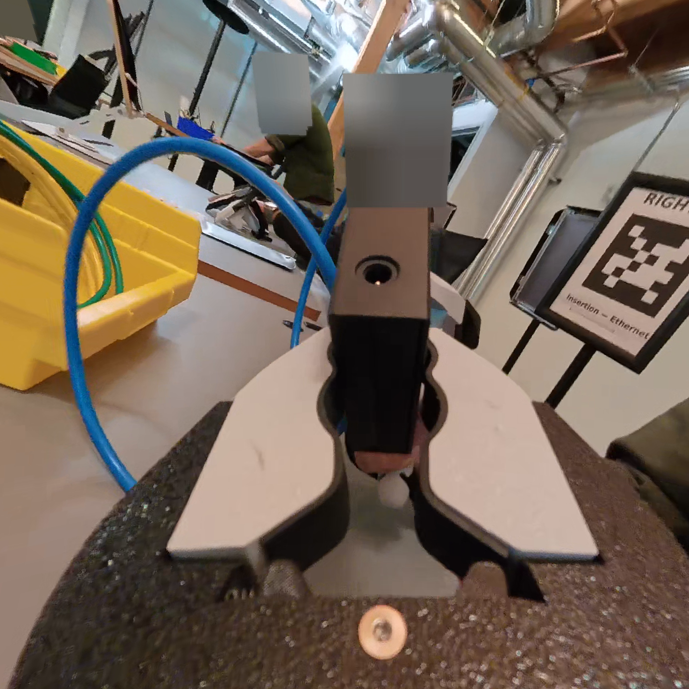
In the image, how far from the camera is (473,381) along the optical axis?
0.315 ft

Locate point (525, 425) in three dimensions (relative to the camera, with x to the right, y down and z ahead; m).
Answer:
(0.041, 0.018, 0.081)

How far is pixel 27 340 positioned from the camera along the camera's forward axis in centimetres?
22.9

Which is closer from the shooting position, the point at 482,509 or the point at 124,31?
the point at 482,509

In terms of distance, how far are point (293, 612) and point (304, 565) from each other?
0.023 m

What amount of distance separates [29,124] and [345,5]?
4.524m

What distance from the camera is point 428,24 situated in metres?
3.011

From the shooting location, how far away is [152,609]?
0.056 m

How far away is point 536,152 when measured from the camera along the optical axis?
144.86 inches

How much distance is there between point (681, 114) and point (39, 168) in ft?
12.751

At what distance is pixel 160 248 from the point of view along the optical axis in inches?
15.89

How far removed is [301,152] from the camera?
201.3cm

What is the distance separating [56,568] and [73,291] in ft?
0.390

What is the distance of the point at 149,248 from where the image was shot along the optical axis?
15.91 inches

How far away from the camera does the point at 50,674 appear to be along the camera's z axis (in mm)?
51

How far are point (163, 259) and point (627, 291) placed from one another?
0.722m

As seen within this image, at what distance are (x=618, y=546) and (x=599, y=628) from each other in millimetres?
15

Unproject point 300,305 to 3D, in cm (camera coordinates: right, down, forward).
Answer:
(-3.0, -2.8, 30.4)

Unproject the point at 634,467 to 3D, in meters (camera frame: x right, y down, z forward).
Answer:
(0.282, 0.121, 0.339)
